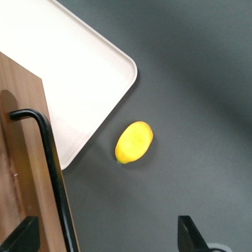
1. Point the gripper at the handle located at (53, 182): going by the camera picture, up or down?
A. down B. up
B
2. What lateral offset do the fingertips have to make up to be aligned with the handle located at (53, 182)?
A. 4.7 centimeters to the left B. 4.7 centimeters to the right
A
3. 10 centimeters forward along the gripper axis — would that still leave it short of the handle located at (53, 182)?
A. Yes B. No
B
